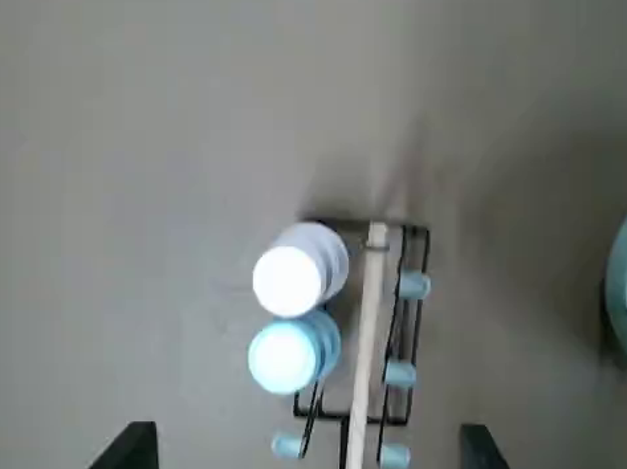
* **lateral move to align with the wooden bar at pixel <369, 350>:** right: 2.8 cm
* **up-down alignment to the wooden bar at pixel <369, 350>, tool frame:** down: 4.8 cm
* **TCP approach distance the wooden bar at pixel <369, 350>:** 24.4 cm
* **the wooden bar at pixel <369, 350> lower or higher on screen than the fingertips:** higher
